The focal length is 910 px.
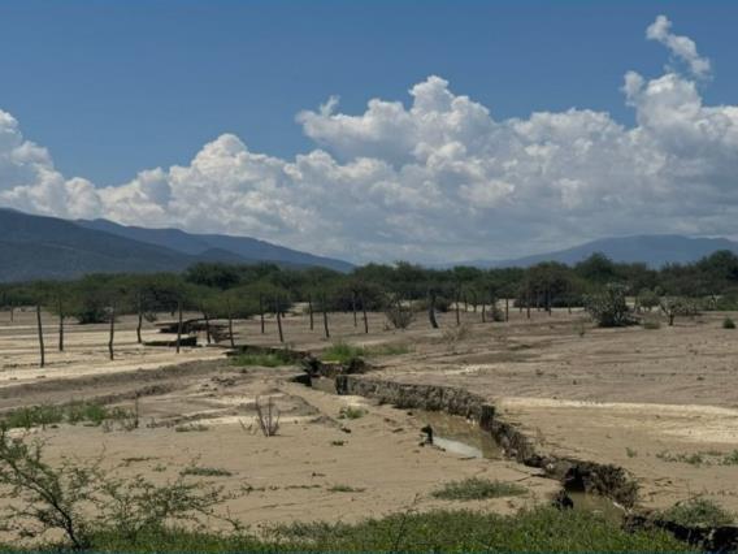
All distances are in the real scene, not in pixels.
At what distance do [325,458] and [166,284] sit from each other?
6304cm

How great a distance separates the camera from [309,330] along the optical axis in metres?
56.7

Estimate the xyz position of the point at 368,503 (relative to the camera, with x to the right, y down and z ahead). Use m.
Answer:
(-0.01, 3.17, 12.77)

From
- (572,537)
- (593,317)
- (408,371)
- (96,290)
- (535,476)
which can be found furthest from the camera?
(96,290)

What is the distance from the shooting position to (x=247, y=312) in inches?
2804

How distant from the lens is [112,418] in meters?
22.3

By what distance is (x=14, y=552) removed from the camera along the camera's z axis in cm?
871

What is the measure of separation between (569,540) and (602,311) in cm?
4517

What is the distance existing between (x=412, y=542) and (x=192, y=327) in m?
54.6

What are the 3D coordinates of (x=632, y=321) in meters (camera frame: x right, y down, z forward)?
(15.41, 2.63, 53.73)

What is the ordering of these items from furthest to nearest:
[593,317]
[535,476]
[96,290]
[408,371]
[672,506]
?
[96,290] → [593,317] → [408,371] → [535,476] → [672,506]

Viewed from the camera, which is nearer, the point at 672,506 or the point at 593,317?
the point at 672,506

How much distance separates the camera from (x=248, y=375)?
109 feet

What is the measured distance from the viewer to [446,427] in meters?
22.6

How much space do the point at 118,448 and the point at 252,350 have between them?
2638cm

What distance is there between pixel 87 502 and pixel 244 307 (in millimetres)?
56408

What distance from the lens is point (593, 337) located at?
147 ft

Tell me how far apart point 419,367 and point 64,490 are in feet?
68.1

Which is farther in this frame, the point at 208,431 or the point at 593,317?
the point at 593,317

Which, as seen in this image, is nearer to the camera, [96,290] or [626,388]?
[626,388]

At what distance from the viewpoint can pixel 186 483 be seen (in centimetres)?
1439

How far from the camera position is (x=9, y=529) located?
1120 centimetres

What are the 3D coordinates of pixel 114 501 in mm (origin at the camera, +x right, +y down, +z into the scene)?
(-3562, 3143, 12798)
